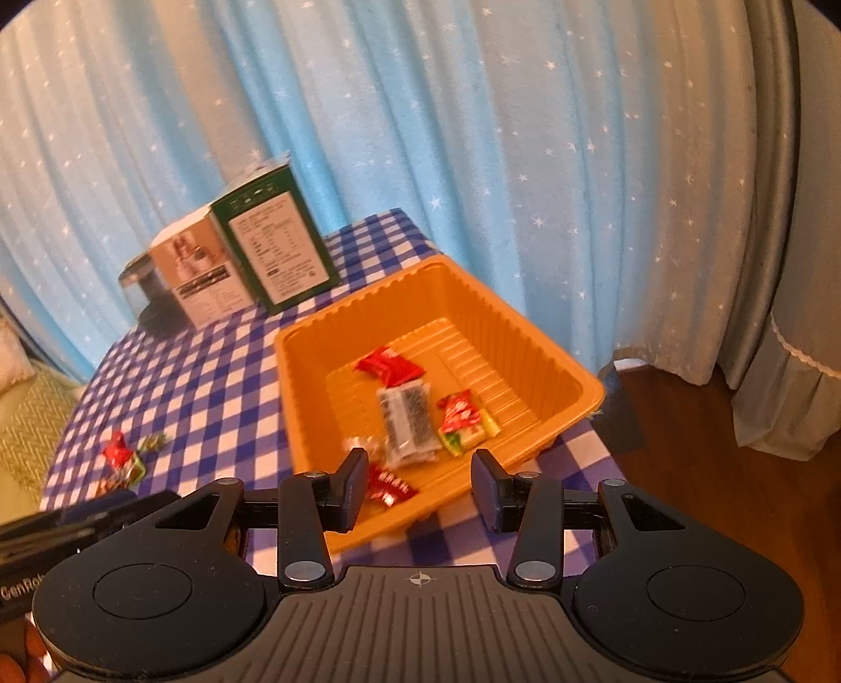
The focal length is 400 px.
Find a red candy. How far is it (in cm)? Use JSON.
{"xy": [383, 361], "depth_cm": 39.0}
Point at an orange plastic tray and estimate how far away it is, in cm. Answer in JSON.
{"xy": [430, 311], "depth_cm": 45.1}
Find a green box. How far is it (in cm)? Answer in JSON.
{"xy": [264, 219], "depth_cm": 49.1}
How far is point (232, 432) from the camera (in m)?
0.419
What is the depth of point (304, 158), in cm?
76.3
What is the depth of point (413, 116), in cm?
71.0
